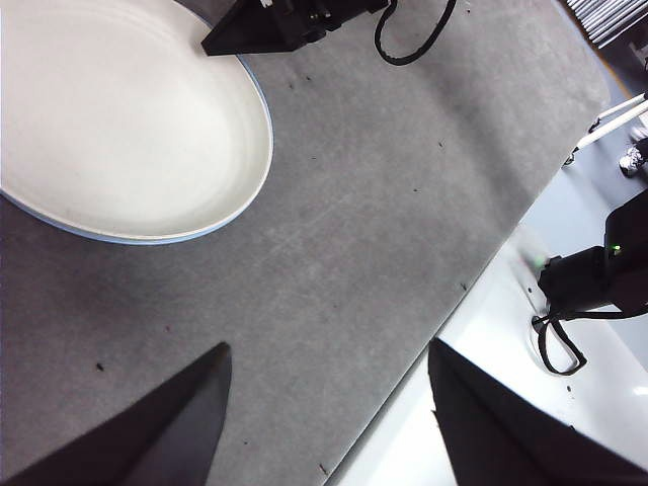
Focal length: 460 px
Is the surface at (395, 426) less than 60 centimeters out from the lens? (Y/N)
Answer: Y
Tell me if the surface at (181, 20) is beyond 80 centimeters from the camera. (Y/N)
Answer: N
I need to know: is the surface at (519, 440) over 3.4 centimeters from the camera? (Y/N)
Answer: Y
So how much further back is the surface at (407, 80) than the surface at (448, 347), then? Measure in centimetres. Reply in plain English.
Answer: Roughly 39.9 centimeters farther from the camera.
Give me the range from the camera to the surface at (540, 94). Measure in centimetres. Reply in plain English.
Answer: Estimated at 67.1 centimeters.
How far apart, point to point, are the surface at (407, 80) and the surface at (519, 440)? Measure in centimetres. Reply in plain English.
Answer: approx 49.1 centimeters
How far is the surface at (135, 67) from where the picture was taken? Measure in centimetres. Reply in plain English.
Answer: I'd say 33.0 centimeters.
